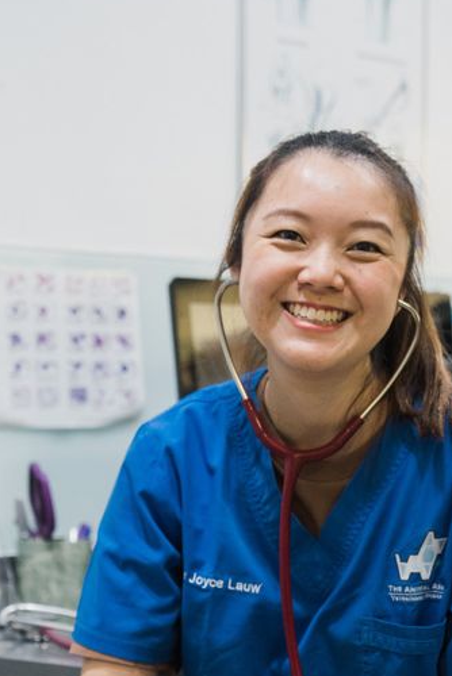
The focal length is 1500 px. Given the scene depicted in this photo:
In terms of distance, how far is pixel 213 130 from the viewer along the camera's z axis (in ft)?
8.37

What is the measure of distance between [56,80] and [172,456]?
1.04m

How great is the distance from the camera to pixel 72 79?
7.72 feet

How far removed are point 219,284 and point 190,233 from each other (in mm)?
947

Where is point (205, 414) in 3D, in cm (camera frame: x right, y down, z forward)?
(-2, 8, 147)

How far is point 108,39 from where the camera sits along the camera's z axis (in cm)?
240

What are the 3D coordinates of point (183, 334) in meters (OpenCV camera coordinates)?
(-0.06, 0.00, 2.23)

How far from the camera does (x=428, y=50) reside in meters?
2.90

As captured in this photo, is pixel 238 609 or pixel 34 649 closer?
pixel 238 609

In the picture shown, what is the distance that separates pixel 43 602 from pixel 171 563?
2.31 ft

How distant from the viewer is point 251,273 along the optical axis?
135 cm

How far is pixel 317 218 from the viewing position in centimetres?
133

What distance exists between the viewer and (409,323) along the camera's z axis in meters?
1.45

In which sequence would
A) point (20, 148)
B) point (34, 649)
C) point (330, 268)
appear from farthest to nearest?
point (20, 148) > point (34, 649) > point (330, 268)

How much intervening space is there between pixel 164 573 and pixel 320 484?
0.17 m

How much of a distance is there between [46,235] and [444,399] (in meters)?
1.05

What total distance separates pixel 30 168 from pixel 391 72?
33.4 inches

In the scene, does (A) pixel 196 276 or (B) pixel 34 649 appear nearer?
(B) pixel 34 649

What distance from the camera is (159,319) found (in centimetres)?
240

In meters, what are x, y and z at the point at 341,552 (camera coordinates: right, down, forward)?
(0.11, 0.20, 1.38)

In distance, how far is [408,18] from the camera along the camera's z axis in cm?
286

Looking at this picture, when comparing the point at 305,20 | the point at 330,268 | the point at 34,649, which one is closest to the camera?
the point at 330,268
